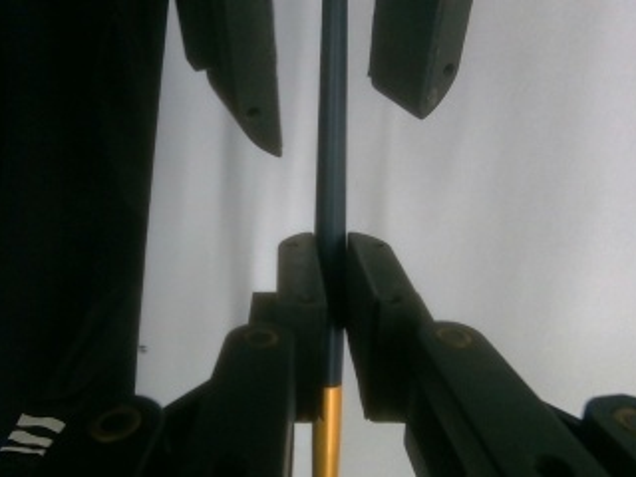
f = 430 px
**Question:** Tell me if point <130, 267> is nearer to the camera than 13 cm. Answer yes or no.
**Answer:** No

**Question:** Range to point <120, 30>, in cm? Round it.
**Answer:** 16 cm

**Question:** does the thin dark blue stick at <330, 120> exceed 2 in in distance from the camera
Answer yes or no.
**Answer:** Yes

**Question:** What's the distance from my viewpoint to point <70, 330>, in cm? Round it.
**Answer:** 18 cm

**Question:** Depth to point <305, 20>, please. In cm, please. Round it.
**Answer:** 16 cm

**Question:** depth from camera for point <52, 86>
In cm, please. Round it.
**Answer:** 16 cm

